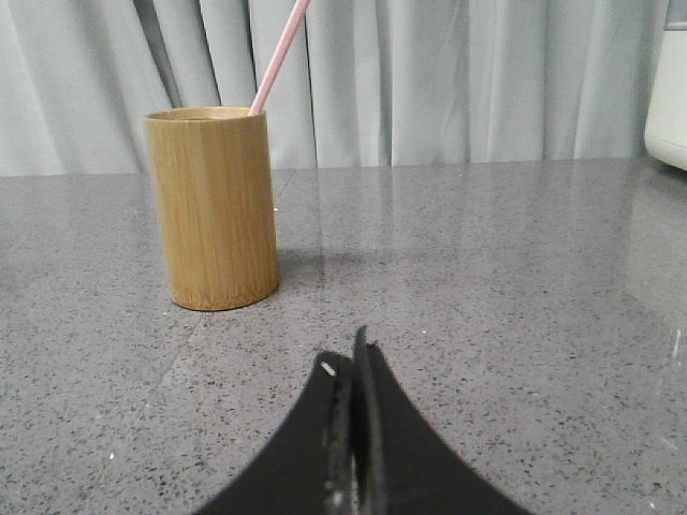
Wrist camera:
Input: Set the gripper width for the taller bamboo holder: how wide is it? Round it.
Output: 8 cm.
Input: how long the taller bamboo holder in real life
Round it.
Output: 15 cm.
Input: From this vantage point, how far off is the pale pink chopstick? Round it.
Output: 35 cm.
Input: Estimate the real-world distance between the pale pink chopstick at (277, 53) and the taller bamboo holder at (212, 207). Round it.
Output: 11 cm.
